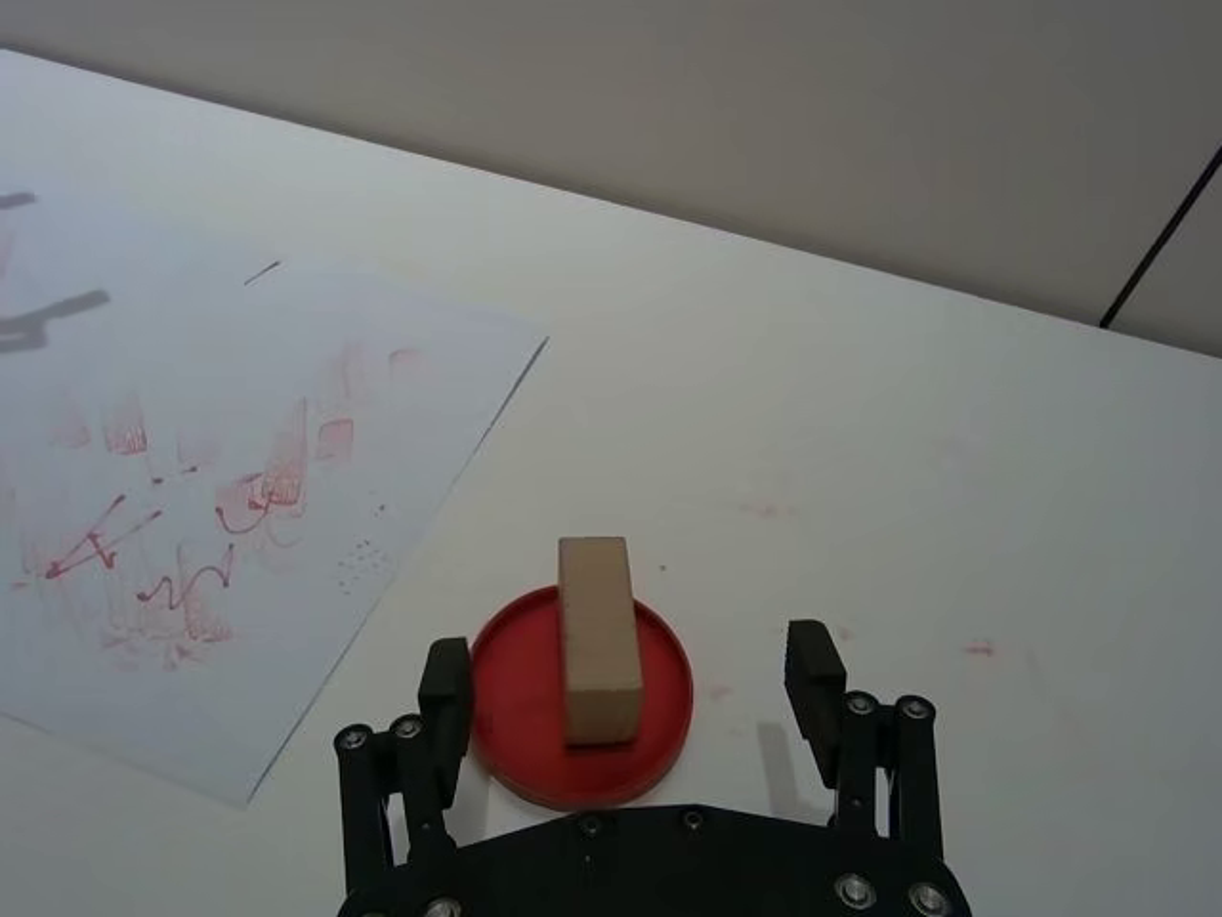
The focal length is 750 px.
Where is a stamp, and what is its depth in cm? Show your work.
Position in the image: (598, 637)
Endpoints: (595, 538), (606, 746)
Apparent size = sqrt((606 - 595)^2 + (746 - 538)^2) = 208 px
True size: about 5.8 cm
Depth = focal length * true size / apparent size = 750 * 5.8 / 208 = 20.9 cm
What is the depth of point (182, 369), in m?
0.280
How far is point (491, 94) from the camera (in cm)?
39.8
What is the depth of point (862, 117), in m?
0.356
